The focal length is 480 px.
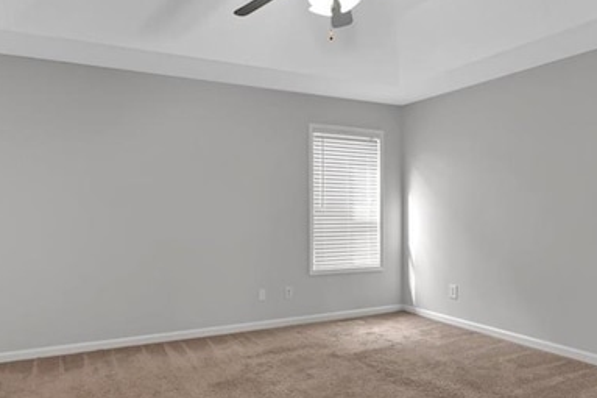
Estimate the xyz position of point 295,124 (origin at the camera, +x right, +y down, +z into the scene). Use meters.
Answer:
(-0.05, -0.82, 5.30)

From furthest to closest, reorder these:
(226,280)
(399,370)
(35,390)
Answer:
(226,280) → (399,370) → (35,390)

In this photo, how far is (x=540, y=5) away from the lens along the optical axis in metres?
3.59

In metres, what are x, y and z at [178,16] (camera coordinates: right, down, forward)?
(-0.94, -1.41, 3.66)

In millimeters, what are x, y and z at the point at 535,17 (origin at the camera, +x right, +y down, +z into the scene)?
(1745, -1338, 3716)

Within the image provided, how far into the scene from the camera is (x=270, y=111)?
5145 millimetres

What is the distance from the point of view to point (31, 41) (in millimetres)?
3603

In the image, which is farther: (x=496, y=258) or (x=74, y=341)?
(x=496, y=258)

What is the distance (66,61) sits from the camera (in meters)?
4.09

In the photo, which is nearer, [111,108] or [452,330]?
[111,108]

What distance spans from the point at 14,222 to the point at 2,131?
0.76m

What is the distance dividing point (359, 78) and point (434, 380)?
2887mm

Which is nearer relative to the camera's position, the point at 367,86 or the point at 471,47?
the point at 471,47

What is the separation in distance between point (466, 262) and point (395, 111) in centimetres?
206

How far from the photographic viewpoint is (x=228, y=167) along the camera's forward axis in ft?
16.0

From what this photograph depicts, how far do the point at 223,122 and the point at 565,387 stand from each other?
369 centimetres

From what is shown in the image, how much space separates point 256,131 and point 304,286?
1.78 m

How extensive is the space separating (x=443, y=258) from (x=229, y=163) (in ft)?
8.63

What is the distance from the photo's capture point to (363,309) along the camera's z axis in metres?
5.70

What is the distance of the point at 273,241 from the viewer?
16.8 feet

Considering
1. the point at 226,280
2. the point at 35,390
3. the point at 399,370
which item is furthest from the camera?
the point at 226,280

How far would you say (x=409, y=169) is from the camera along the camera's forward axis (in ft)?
19.7

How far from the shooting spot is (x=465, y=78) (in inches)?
196
